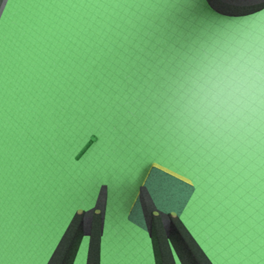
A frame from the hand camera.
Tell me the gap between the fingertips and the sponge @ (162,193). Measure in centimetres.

Roughly 5.5 centimetres.

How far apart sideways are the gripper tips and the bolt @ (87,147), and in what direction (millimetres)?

Left by 58 millimetres.

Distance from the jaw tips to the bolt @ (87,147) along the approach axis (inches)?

Roughly 2.7 inches.

